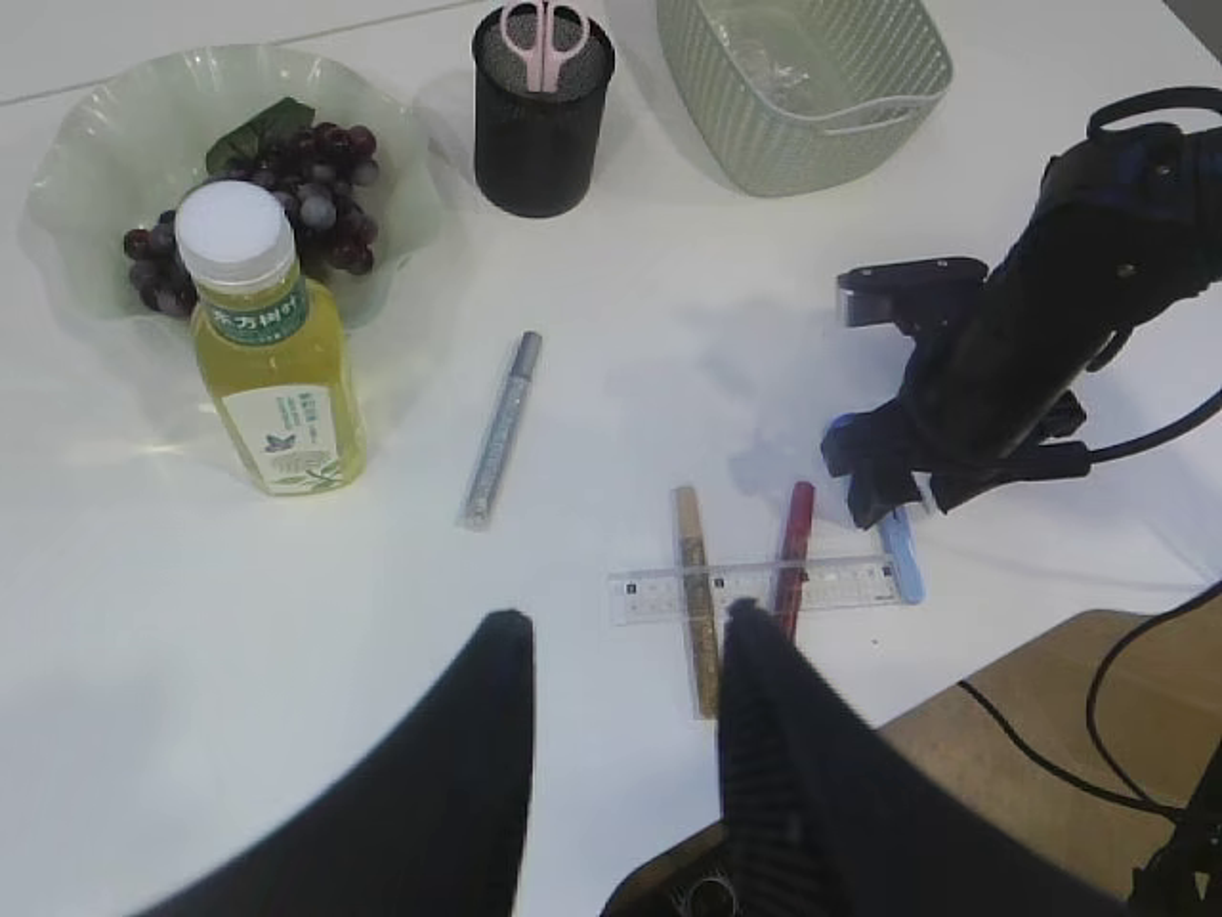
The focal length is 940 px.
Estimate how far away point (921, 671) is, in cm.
52.9
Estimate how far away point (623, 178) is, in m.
0.651
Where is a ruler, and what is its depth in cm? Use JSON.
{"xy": [646, 597], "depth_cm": 51.9}
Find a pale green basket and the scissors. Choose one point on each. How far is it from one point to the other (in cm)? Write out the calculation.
Pale green basket: at (871, 58), depth ≈ 68.9 cm
Scissors: at (545, 58), depth ≈ 56.9 cm
Offset in the image plane ≈ 23.4 cm
Depth offset = 68.9 - 56.9 = 12.0 cm
Distance = √(offset in the image plane² + depth offset²) = √(23.4² + 12.0²) = 26.3 cm
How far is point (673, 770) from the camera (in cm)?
48.5
